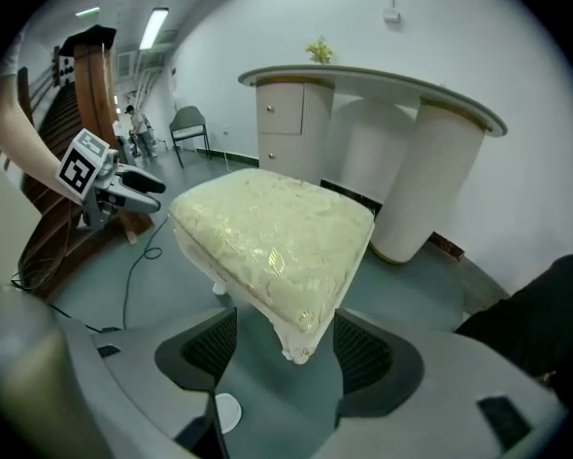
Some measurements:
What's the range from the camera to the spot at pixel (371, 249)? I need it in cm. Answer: 77.5
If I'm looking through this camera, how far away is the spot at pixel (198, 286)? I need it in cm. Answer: 59.7
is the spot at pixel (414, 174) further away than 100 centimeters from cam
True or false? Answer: false
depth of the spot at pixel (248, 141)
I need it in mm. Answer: 1519
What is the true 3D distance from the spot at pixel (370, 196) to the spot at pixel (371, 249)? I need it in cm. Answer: 44.2
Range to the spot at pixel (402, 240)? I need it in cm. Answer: 60.7
